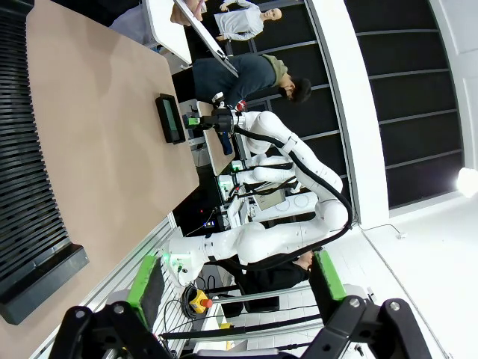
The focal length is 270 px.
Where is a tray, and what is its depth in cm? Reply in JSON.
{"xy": [159, 105], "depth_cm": 89.7}
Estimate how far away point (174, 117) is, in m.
1.000
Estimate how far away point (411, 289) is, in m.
2.759
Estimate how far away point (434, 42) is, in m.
3.792
